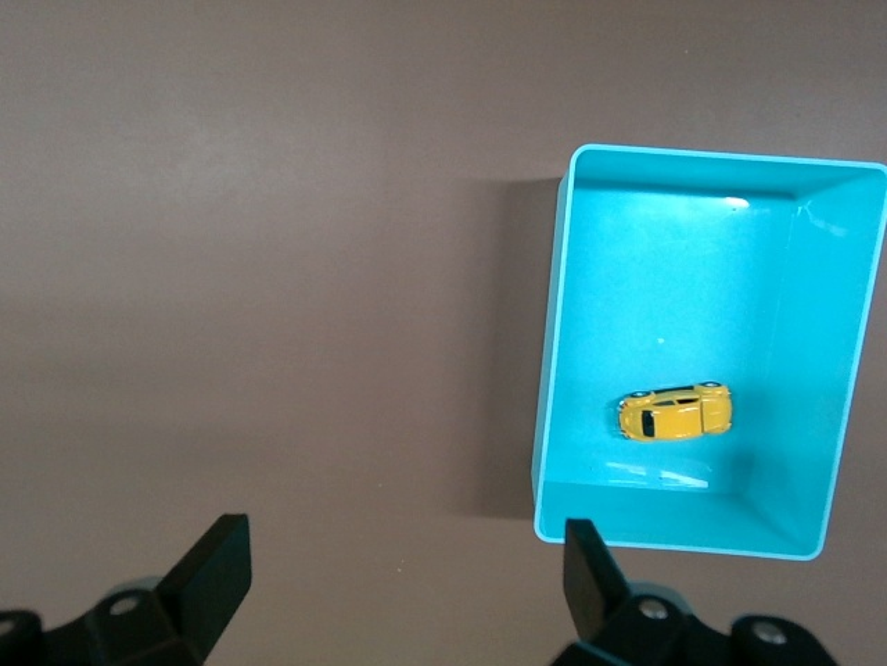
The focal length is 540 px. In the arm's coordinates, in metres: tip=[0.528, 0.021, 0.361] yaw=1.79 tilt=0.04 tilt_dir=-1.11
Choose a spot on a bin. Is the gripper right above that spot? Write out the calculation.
Bin: at (550, 348)
Going straight down, the gripper lands at: (447, 349)
Error right in the image ~ 0.088 m
Error up in the image ~ 0.011 m
Image right, in the arm's axes = (cos(yaw), sin(yaw)) = (cos(1.79), sin(1.79)) = (-0.217, 0.976)
Image up, in the arm's axes = (-sin(yaw), cos(yaw)) = (-0.976, -0.217)
Move = error right * image right + error up * image up = 0.088 * (-0.217, 0.976) + 0.011 * (-0.976, -0.217) = (-0.030, 0.084) m
Target = tip + move = (0.528, 0.021) + (-0.030, 0.084) = (0.498, 0.105) m
Length of the move = sqrt((-0.030)**2 + 0.084**2) = 0.089 m
Lined up (within 0.02 m)? 0.089 >= 0.02, so no
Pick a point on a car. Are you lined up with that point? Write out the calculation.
Car: at (674, 412)
Going straight down, the gripper lands at: (447, 349)
Error right in the image ~ 0.208 m
Error up in the image ~ -0.056 m
Image right, in the arm's axes = (cos(yaw), sin(yaw)) = (cos(1.79), sin(1.79)) = (-0.217, 0.976)
Image up, in the arm's axes = (-sin(yaw), cos(yaw)) = (-0.976, -0.217)
Move = error right * image right + error up * image up = 0.208 * (-0.217, 0.976) + (-0.056) * (-0.976, -0.217) = (0.010, 0.215) m
Target = tip + move = (0.528, 0.021) + (0.010, 0.215) = (0.538, 0.236) m
Length of the move = sqrt(0.010**2 + 0.215**2) = 0.215 m
Lined up (within 0.02 m)? 0.215 >= 0.02, so no
